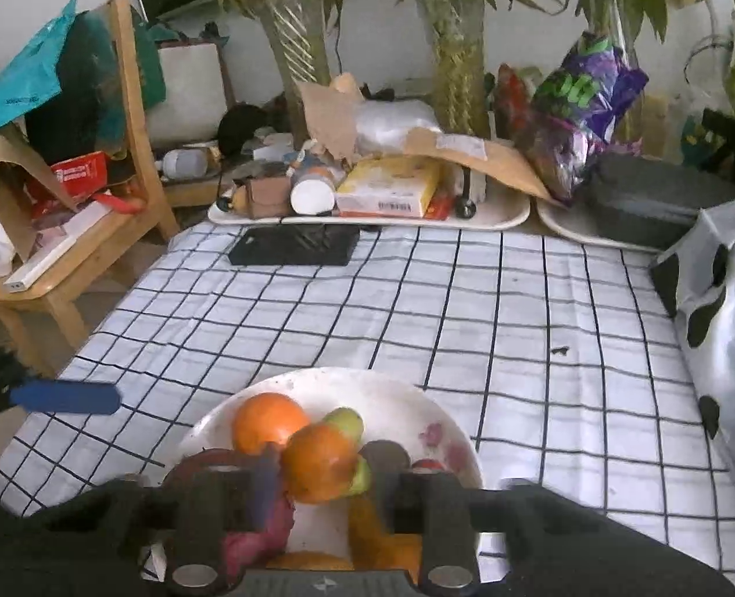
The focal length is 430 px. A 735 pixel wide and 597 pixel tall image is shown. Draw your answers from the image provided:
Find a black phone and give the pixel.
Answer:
(295, 246)

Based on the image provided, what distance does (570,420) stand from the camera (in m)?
0.278

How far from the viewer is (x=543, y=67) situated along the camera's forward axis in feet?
2.821

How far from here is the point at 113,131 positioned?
816 mm

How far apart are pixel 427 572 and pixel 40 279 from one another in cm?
82.8

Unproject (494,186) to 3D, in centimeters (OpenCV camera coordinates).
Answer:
(16.4, -14.5, 53.3)

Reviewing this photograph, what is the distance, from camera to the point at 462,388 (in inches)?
12.34

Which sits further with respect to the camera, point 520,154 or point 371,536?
point 520,154

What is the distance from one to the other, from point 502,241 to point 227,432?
33.7 cm

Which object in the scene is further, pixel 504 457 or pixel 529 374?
pixel 529 374

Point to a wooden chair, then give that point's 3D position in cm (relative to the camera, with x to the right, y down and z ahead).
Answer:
(97, 222), at (-54.7, -17.3, 76.6)

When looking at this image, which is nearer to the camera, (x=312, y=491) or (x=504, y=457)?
(x=312, y=491)

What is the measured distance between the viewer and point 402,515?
88 millimetres

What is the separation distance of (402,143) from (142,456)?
1.571 ft

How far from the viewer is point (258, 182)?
0.514 meters

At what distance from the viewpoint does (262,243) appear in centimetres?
49.9

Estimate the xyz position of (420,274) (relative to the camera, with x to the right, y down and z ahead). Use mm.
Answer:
(53, -24, 428)

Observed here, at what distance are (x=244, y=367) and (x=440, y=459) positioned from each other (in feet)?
0.617

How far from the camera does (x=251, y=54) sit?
1059 mm
